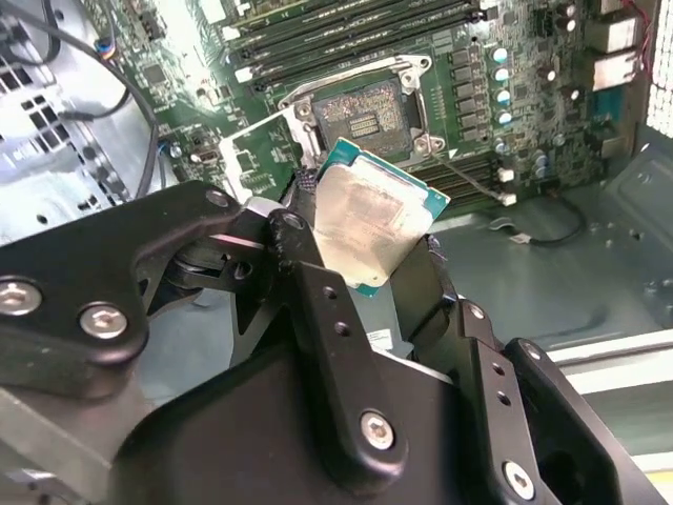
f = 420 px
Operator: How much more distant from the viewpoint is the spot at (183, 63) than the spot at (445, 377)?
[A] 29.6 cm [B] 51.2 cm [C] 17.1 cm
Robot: [C] 17.1 cm
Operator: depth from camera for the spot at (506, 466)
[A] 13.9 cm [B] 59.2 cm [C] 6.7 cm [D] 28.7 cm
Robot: [C] 6.7 cm
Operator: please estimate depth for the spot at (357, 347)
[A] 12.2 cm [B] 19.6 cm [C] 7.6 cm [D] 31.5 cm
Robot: [C] 7.6 cm
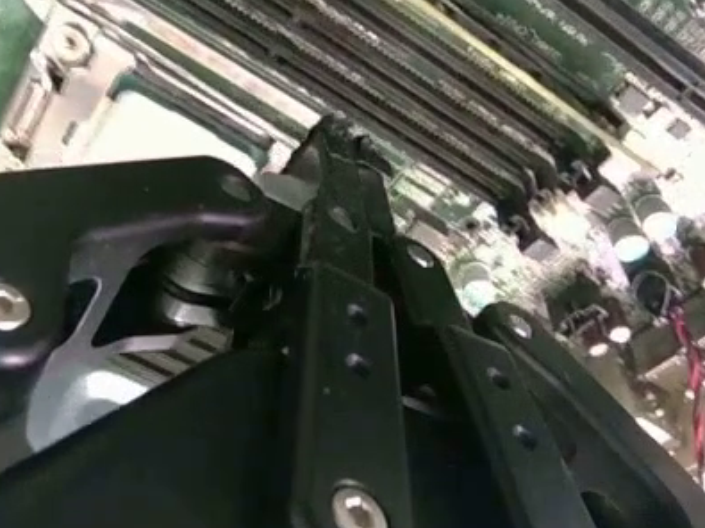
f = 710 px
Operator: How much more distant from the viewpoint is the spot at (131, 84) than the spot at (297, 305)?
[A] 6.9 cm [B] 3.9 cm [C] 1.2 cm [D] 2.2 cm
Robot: [A] 6.9 cm
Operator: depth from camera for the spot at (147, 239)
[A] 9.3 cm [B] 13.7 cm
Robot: [A] 9.3 cm
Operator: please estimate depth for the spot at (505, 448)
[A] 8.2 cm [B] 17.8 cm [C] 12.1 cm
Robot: [A] 8.2 cm
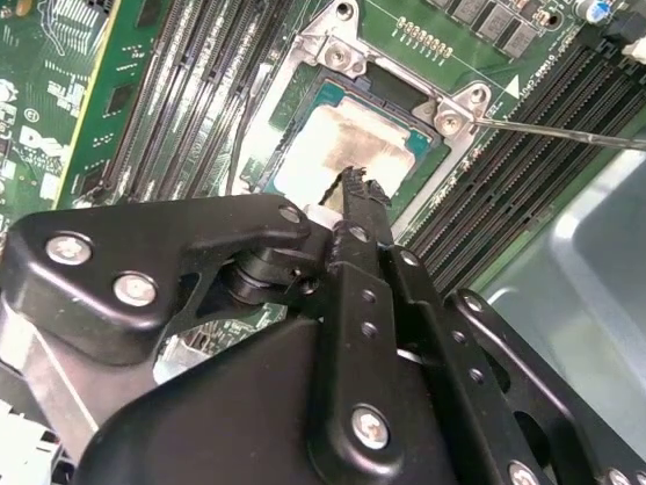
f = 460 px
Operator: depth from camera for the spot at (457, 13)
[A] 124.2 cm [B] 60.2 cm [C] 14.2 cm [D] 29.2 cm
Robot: [C] 14.2 cm
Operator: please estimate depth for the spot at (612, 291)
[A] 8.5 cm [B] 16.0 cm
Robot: [B] 16.0 cm
